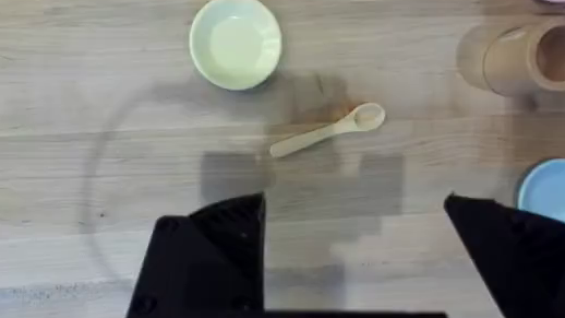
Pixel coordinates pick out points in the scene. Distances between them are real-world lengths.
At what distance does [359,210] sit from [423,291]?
10.7 cm

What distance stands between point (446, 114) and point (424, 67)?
49 mm

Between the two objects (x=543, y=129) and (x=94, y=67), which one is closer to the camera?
(x=94, y=67)

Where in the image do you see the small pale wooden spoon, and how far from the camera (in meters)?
[327, 130], 0.369 meters

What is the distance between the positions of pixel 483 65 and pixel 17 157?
43.5 centimetres

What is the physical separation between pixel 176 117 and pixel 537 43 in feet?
1.002

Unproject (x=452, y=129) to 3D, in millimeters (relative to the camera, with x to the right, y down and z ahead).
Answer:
(161, -28, 386)

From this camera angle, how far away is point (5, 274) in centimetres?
35.3

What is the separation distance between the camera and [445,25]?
0.378m

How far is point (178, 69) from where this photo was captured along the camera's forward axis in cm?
35.6

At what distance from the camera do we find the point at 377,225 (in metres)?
0.386

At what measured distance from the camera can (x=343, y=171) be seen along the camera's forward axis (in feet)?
1.242

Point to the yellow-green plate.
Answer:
(236, 40)

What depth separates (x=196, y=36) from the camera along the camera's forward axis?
1.132 ft

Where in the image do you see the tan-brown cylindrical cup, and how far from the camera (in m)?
[529,56], 0.330 m

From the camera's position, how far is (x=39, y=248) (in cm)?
35.5

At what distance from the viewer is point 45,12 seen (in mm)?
340

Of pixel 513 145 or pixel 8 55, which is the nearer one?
pixel 8 55

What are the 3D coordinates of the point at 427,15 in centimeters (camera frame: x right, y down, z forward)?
(13.2, -13.1, 37.5)
